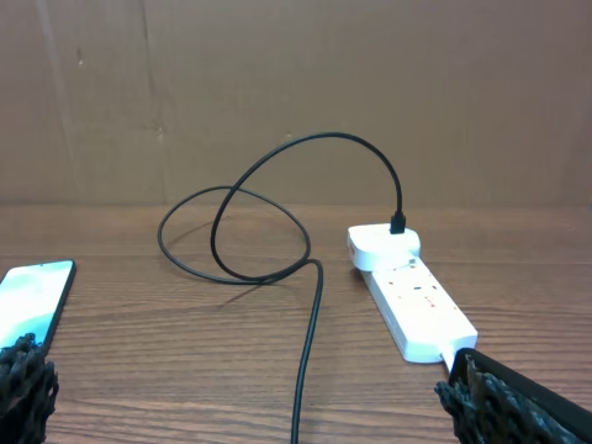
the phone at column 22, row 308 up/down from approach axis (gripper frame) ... down 0.174 m
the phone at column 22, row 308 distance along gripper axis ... 0.250 m
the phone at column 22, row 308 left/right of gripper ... left
